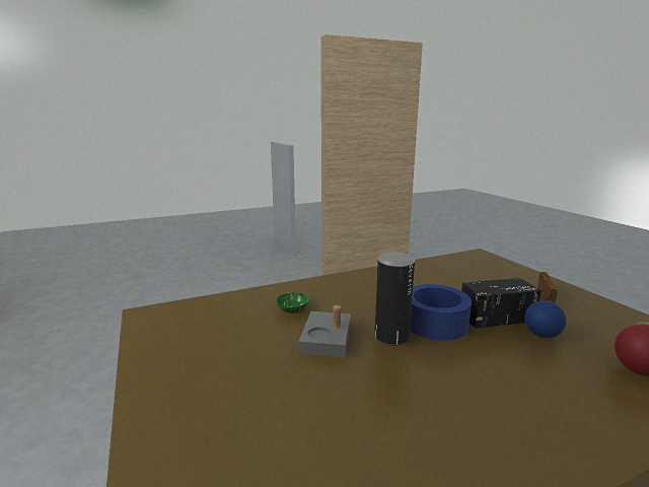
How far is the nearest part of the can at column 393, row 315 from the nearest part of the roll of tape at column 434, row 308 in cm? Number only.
1.2
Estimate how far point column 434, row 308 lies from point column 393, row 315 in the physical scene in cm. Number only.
7.4
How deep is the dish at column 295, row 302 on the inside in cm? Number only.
1.3
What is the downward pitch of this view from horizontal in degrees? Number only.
18
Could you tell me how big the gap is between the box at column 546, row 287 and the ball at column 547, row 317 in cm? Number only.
9.6
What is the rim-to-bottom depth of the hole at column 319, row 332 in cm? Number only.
0.5
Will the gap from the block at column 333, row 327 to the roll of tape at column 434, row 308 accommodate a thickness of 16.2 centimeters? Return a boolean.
False
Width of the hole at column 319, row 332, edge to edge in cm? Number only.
3.4
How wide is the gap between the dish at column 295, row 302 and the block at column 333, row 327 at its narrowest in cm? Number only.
3.0
